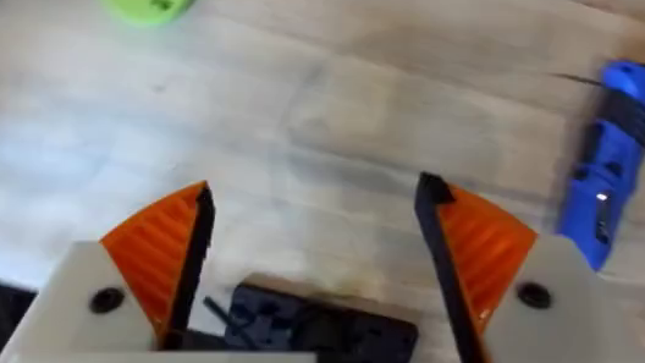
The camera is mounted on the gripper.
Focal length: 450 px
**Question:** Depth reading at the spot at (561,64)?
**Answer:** Approximately 43.1 centimeters.

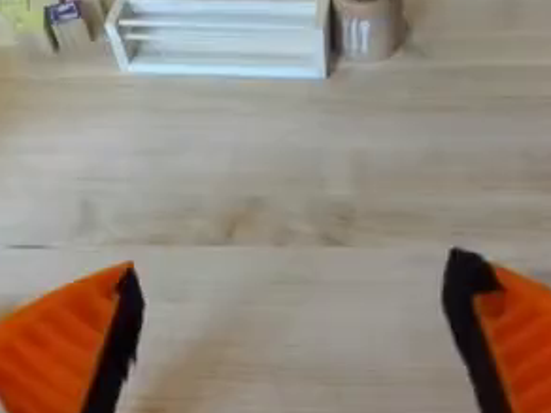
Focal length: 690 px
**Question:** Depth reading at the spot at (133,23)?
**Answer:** Approximately 61.7 centimeters.

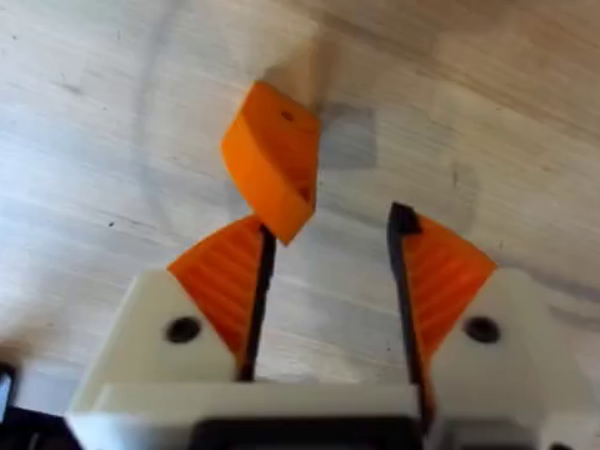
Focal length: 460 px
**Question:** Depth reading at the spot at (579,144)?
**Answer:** Approximately 26.5 centimeters.

